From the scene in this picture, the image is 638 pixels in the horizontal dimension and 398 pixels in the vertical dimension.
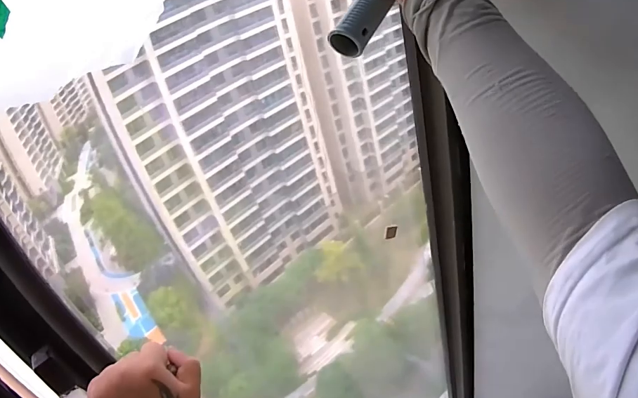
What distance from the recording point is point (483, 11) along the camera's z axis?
10.08 inches

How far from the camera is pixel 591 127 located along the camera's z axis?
0.21 meters

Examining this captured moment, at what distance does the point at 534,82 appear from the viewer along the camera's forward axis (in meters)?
0.23

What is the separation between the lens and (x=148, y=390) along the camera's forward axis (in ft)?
0.99

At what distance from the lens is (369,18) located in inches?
12.03
